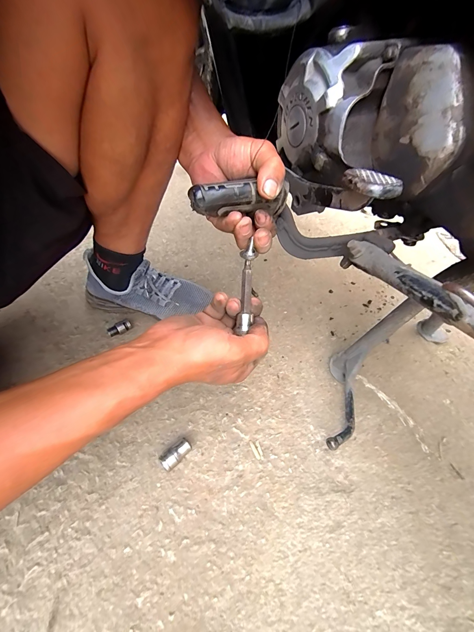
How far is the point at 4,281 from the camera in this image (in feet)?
1.066

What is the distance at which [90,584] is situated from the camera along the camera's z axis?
0.272 meters

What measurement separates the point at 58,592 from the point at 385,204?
0.539 m

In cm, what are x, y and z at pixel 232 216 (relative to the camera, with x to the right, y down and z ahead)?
(-0.4, -9.5, 26.2)

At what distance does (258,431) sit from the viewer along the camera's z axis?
0.383 meters

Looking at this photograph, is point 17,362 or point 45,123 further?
point 17,362

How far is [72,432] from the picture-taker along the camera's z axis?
7.89 inches

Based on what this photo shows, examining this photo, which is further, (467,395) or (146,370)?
(467,395)

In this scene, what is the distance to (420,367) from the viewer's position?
0.456m

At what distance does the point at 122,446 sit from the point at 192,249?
1.522 feet

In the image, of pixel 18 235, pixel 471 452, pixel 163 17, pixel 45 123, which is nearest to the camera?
pixel 163 17

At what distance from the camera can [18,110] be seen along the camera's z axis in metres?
0.224

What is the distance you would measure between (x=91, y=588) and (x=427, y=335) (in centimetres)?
58.3

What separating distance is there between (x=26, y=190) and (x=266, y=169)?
23.8cm

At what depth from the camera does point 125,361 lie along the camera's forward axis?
0.754 feet

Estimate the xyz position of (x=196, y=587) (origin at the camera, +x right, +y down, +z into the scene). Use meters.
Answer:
(-0.040, 0.268, 0.274)

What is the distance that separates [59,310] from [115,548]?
1.367ft

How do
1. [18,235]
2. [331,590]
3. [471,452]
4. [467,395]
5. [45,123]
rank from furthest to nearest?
[467,395] → [471,452] → [18,235] → [331,590] → [45,123]

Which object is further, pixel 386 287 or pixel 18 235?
pixel 386 287

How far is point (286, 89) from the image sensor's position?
0.310 meters

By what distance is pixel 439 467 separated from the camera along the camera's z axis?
0.349 m

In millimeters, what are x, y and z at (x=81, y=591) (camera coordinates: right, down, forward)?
(-150, 267, 268)

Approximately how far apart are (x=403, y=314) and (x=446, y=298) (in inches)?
6.37
